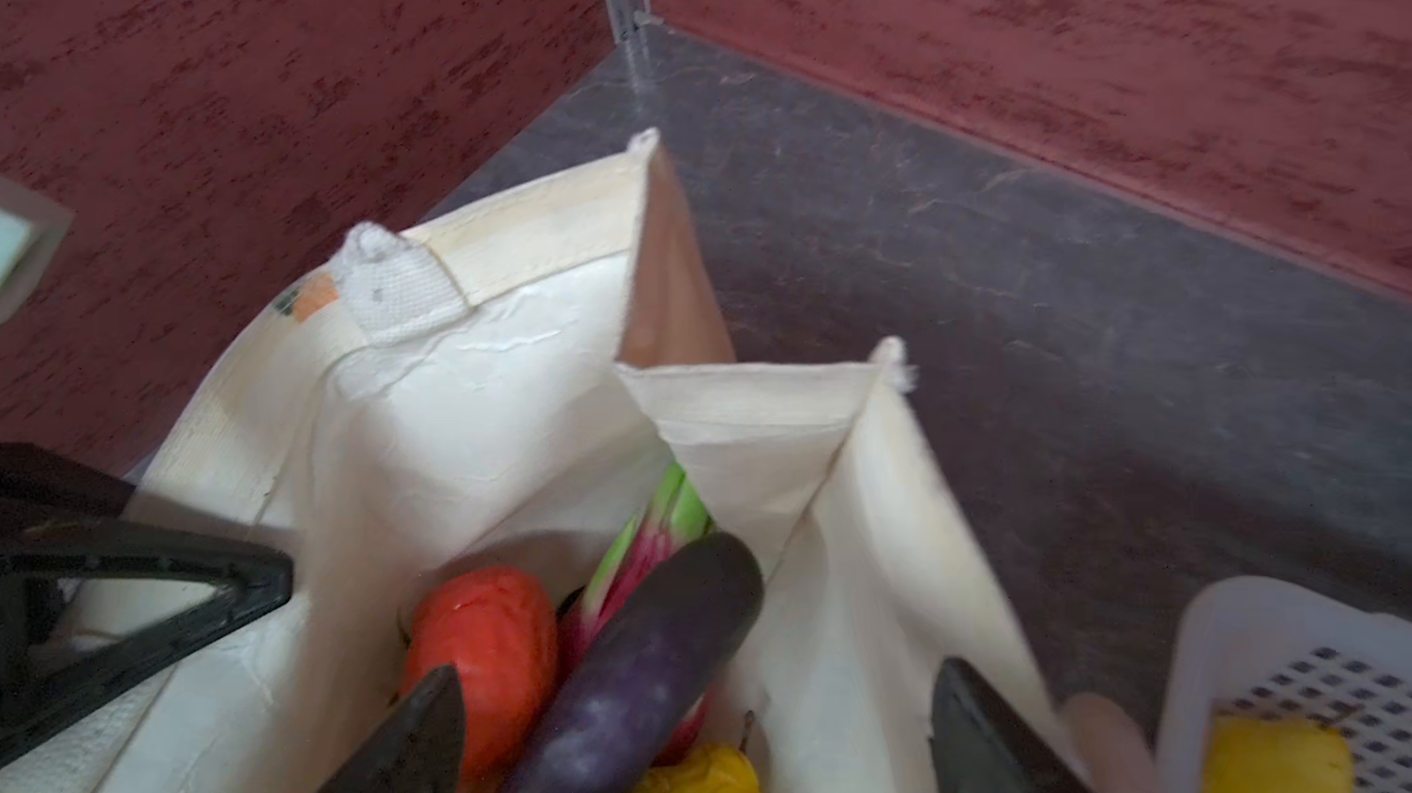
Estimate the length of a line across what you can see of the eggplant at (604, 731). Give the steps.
Physical span ≈ 4.4 cm
Edge pixels: (556, 695), (650, 765)
Span in the image = √((650 − 556)² + (765 − 695)²) = 117 px
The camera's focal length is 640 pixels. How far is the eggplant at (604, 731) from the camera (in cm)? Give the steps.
Distance from the camera = focal length × physical span / span in the image = 640 × 4.4 / 117 = 24.1 cm
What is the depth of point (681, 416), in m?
0.179
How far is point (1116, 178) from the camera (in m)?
0.521
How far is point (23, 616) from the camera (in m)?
0.163
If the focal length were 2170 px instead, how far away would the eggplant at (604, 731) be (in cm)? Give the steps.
Distance from the camera = focal length × physical span / span in the image = 2170 × 4.4 / 117 = 81.6 cm
